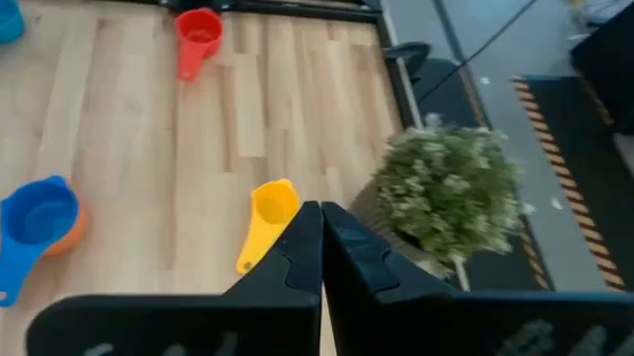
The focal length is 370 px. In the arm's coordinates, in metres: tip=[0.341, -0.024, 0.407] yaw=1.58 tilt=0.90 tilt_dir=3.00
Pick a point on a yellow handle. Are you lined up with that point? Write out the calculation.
Yellow handle: pixel (276, 202)
Spot straight below the gripper: (230, 330)
Offset right in the image ~ 0.050 m
Offset up in the image ~ 0.166 m
Image right, in the arm's axes = (cos(yaw), sin(yaw)) = (cos(1.58), sin(1.58)) = (-0.009, 1.000)
Image up, in the arm's axes = (-sin(yaw), cos(yaw)) = (-1.000, -0.009)
Move = offset right * image right + offset up * image up = 0.050 * (-0.009, 1.000) + 0.166 * (-1.000, -0.009) = (-0.166, 0.049) m
New position = tip + move = (0.341, -0.024) + (-0.166, 0.049) = (0.175, 0.025) m
Length of the move = sqrt((-0.166)**2 + 0.049**2) = 0.173 m
Lined up (within 0.02 m)? 0.173 >= 0.02, so no
